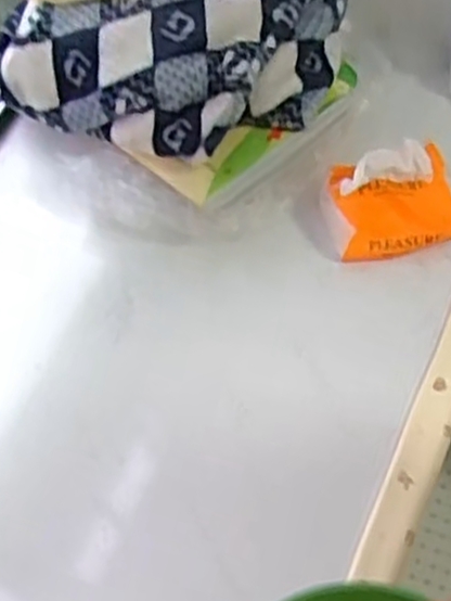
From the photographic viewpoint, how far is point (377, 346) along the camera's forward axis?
0.69m

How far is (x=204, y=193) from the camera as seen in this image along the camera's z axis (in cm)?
74.2

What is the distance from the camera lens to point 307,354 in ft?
2.27

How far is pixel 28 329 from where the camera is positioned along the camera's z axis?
0.70 m

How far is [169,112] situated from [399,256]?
23.9 cm

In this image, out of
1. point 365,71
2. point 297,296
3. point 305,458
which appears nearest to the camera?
point 305,458

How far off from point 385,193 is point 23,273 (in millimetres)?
330

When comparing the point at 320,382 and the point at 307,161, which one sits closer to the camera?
the point at 320,382

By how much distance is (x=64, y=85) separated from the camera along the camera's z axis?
2.413 feet

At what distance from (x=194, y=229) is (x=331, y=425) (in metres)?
0.22

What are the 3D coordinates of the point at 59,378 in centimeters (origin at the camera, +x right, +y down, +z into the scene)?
(-14.4, 6.9, 68.7)

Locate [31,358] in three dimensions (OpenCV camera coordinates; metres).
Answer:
(-0.168, 0.052, 0.693)

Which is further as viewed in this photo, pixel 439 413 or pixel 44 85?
pixel 44 85

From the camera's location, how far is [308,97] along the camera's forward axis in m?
0.74

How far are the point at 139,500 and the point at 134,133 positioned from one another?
320 mm

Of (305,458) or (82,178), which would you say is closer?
(305,458)

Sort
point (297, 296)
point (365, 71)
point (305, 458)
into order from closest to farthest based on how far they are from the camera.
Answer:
point (305, 458)
point (297, 296)
point (365, 71)

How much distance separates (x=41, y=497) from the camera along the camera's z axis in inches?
25.49

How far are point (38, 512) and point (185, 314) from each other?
8.48 inches

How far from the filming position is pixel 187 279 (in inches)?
28.47

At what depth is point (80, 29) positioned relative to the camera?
0.72 metres

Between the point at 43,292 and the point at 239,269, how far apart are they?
0.17 m

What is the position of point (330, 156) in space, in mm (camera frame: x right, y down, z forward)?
(100, -132, 776)
